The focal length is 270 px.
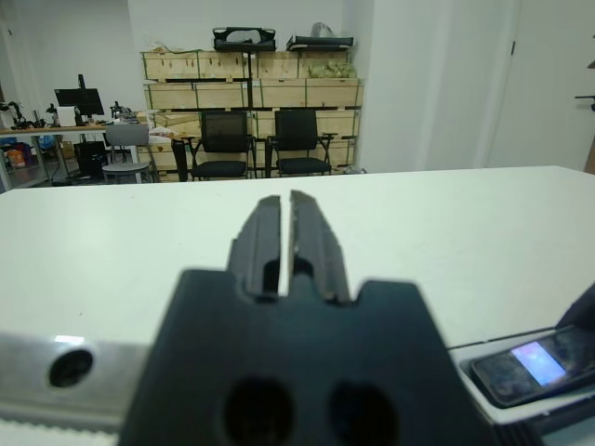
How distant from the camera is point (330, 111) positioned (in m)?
2.489

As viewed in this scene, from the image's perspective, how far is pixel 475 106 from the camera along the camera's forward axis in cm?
229.5

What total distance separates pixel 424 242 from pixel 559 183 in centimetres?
51.3

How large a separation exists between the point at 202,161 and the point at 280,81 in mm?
1002

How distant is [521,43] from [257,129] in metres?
2.143

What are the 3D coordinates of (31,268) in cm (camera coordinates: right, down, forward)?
(-27.1, 4.7, 29.4)

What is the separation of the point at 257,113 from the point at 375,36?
110.6 cm

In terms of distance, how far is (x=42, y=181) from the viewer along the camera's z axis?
10.690 ft

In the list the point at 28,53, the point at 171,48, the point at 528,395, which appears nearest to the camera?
the point at 528,395

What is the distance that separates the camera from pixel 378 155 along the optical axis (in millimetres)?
2462

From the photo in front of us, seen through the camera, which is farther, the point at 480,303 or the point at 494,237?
the point at 494,237

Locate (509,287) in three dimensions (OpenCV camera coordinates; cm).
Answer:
(21.1, 5.8, 25.2)

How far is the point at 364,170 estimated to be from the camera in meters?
2.507

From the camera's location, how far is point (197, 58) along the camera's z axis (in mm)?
2440

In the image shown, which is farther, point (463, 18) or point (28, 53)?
point (28, 53)

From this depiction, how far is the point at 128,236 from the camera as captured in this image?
36.3cm

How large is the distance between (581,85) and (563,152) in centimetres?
42.8

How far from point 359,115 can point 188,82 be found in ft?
5.235

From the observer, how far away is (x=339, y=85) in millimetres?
2420

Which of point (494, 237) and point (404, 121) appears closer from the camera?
point (494, 237)

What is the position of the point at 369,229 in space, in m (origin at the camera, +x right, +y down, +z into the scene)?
(0.120, 0.008, 0.374)

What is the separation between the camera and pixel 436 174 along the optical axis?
667mm

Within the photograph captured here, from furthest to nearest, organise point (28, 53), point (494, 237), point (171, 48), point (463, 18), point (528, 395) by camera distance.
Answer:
point (28, 53), point (171, 48), point (463, 18), point (494, 237), point (528, 395)
